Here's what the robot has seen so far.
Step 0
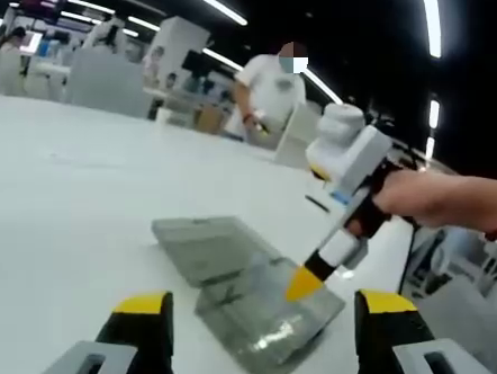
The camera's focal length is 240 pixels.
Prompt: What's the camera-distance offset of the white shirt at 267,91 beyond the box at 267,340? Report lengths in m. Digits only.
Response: 1.48

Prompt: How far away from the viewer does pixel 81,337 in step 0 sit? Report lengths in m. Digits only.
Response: 0.14

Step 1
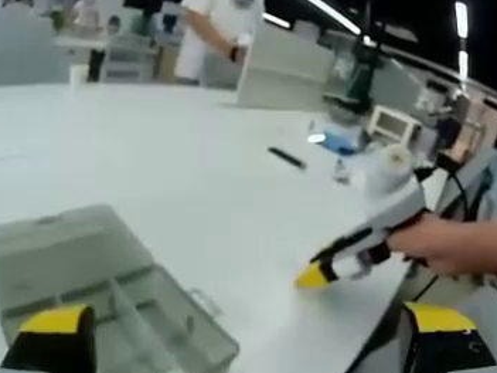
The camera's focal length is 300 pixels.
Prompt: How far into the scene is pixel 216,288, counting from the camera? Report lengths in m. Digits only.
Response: 0.33

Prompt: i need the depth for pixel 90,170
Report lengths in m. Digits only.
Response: 0.47

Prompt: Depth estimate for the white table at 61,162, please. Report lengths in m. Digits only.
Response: 0.46

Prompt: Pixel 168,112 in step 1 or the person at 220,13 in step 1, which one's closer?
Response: pixel 168,112 in step 1

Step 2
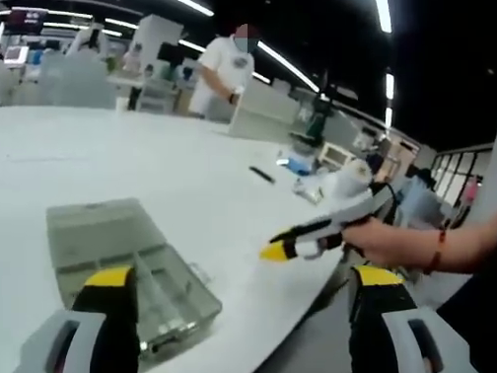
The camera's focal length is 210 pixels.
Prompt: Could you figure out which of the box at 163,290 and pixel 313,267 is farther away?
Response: pixel 313,267

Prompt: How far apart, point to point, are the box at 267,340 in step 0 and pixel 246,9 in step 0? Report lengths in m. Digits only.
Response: 4.84

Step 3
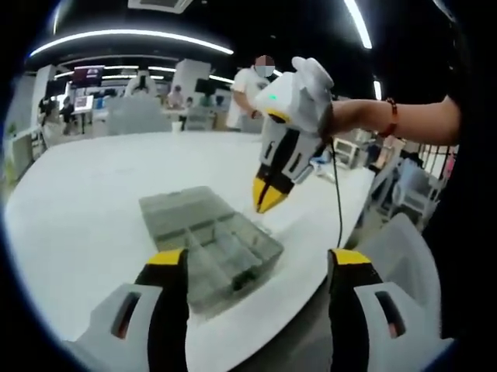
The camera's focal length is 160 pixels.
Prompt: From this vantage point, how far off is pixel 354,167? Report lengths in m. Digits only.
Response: 1.27

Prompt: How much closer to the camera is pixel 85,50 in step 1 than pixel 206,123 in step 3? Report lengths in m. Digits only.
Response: 0.65

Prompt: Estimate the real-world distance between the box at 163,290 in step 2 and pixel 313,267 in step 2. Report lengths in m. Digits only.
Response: 0.32

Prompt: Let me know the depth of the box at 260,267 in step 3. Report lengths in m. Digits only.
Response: 0.20

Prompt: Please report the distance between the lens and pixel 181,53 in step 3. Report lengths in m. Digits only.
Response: 3.44

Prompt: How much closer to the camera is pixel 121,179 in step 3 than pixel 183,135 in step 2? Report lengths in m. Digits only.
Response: 0.53

